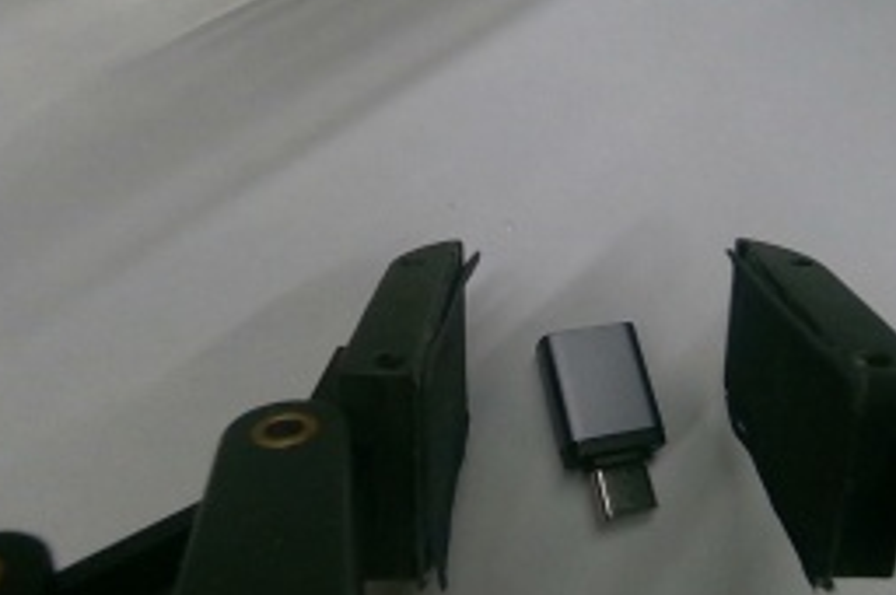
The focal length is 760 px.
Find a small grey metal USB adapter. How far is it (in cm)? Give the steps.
Position in the image: (596, 379)
Edge pixels: (583, 329), (629, 513)
Size in pixels = sqrt((629 - 583)**2 + (513 - 329)**2) = 190 px
Physical size ~ 2.6 cm
Distance from the camera = focal length * physical size / size in pixels = 760 * 2.6 / 190 = 10.4 cm
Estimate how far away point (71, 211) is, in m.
0.11
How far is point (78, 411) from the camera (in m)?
0.10
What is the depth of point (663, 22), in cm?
15.1
